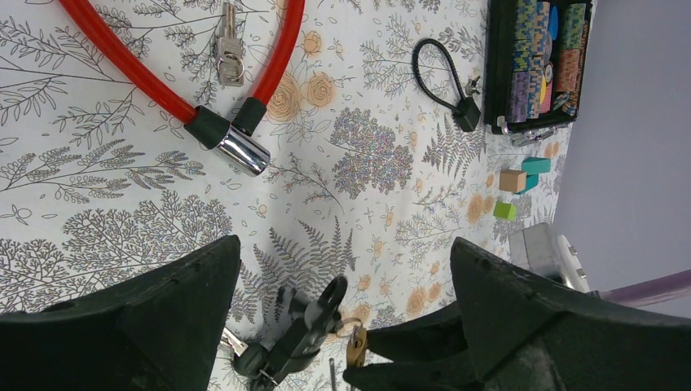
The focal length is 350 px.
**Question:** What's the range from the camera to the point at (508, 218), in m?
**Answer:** 0.566 m

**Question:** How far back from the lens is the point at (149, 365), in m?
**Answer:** 0.082 m

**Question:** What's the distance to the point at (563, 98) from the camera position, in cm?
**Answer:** 60.8 cm

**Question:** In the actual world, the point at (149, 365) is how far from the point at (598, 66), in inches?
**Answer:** 37.6 in

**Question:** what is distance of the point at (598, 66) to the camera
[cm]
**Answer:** 75.3 cm

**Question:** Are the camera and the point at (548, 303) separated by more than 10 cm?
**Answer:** No

